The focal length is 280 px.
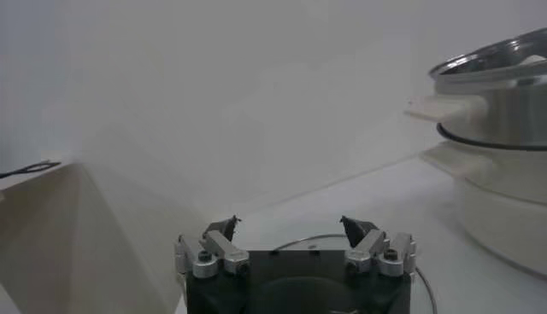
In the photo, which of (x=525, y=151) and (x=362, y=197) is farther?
(x=362, y=197)

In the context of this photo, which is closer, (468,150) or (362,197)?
(468,150)

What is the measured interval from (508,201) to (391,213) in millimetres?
209

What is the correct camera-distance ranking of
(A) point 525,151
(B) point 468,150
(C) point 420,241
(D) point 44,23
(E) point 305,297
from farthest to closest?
(D) point 44,23 → (C) point 420,241 → (B) point 468,150 → (A) point 525,151 → (E) point 305,297

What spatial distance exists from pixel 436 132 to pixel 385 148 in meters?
0.124

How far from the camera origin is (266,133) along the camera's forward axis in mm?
627

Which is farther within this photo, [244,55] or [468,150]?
[244,55]

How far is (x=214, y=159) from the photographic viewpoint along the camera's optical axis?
63.4 centimetres

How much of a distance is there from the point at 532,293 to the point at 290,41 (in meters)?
0.529

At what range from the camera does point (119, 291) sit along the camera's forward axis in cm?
71.3

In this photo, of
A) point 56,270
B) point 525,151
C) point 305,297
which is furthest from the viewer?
point 56,270

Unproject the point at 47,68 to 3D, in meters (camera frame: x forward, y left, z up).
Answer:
(0.555, 0.454, 0.179)

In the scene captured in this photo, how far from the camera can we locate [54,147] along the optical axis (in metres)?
0.599

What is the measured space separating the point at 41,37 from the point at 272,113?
1.551ft

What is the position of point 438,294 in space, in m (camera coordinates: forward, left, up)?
(0.305, -0.179, -0.150)

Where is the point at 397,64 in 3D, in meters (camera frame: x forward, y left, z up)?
(0.605, -0.264, 0.203)

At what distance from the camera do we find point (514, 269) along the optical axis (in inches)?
11.93

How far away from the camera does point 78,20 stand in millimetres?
536

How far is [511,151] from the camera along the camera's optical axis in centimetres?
25.0

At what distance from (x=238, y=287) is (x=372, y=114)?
574mm

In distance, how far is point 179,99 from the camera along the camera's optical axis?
592 mm

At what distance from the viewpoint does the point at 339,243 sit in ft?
1.457

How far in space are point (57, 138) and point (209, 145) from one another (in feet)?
1.056
